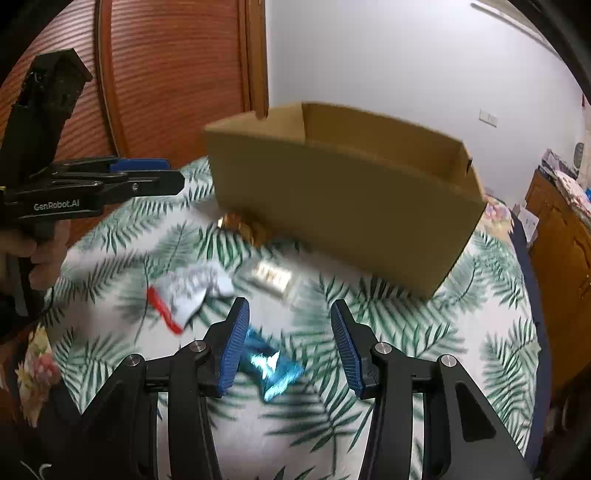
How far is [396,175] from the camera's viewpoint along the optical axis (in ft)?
0.49

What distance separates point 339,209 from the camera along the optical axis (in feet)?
0.67

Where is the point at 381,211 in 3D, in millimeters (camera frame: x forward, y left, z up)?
(178, -76, 28)

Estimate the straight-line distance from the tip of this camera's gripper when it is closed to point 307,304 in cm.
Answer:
8.3

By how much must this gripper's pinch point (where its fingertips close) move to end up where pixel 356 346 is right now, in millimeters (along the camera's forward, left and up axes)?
(-49, -25, -4)

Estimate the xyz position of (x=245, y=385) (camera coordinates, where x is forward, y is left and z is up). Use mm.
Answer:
(152, 35, -110)

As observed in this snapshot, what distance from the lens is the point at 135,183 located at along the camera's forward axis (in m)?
0.12

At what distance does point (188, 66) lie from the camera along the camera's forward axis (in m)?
0.64

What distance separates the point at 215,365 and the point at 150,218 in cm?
32.5

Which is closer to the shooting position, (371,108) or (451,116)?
(451,116)

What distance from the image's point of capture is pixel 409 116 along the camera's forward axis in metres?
1.43

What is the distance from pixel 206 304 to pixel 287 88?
2.19 meters

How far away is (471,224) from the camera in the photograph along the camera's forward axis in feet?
0.43

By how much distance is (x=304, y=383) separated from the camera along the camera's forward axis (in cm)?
15.3

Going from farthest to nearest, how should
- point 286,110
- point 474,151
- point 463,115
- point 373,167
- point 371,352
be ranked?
point 474,151 > point 463,115 > point 286,110 > point 373,167 > point 371,352

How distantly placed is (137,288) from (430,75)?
6.652ft

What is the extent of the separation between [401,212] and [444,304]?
0.402 ft

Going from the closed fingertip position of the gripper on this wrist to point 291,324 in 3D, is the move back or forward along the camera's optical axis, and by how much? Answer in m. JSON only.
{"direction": "forward", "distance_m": 0.064}

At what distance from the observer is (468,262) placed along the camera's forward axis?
0.24 m

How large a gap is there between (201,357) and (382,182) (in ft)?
0.54

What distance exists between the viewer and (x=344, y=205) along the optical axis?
0.20m

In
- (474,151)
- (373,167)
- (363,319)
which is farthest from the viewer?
(474,151)

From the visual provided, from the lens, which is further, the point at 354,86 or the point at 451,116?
the point at 354,86

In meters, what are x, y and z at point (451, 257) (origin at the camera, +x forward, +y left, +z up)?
(0.160, -0.139, -0.011)

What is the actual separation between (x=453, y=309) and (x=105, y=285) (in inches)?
16.18

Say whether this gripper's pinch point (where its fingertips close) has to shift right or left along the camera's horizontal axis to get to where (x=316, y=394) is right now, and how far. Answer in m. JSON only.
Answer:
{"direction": "right", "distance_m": 0.019}

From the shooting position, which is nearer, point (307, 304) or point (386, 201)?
point (386, 201)
